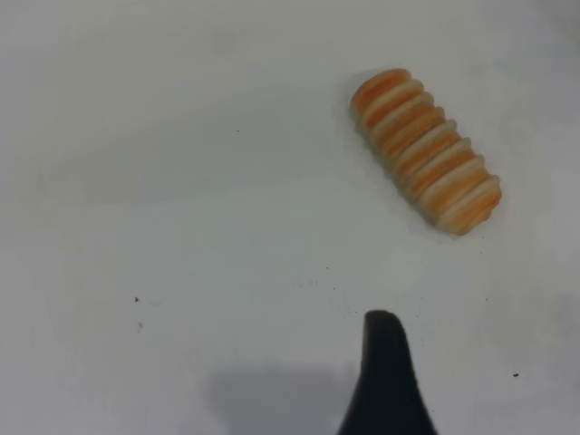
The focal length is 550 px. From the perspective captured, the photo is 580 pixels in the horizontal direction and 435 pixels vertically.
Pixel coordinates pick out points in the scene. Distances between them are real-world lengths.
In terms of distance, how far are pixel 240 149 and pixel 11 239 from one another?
200 millimetres

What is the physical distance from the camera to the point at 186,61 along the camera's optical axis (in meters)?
0.498

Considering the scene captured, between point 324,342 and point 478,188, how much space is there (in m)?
0.167

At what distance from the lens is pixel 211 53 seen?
0.500 m

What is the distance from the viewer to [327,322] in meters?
0.437

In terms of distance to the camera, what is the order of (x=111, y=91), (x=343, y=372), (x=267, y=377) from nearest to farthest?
1. (x=343, y=372)
2. (x=267, y=377)
3. (x=111, y=91)

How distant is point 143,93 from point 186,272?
0.543 ft

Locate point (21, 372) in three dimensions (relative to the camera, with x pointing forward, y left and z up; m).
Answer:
(0.427, 0.209, -0.114)

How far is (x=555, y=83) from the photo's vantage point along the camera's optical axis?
19.34 inches

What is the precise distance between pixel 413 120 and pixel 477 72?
0.101 metres

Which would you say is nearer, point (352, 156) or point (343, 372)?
point (343, 372)

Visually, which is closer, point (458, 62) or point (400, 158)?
point (400, 158)

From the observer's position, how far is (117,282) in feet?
1.463

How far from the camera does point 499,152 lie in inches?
18.68

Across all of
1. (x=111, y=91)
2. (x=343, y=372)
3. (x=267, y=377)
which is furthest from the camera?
(x=111, y=91)

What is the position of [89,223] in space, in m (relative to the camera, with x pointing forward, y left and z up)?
(0.459, 0.170, 0.001)

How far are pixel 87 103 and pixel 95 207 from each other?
95mm

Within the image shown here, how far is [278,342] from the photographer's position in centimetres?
43.3

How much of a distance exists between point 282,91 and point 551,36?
0.247 metres

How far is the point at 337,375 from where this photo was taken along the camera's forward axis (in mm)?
100

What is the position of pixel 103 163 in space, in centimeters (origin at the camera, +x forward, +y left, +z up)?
(47.3, 16.3, 5.2)

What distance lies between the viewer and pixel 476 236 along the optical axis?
0.455m
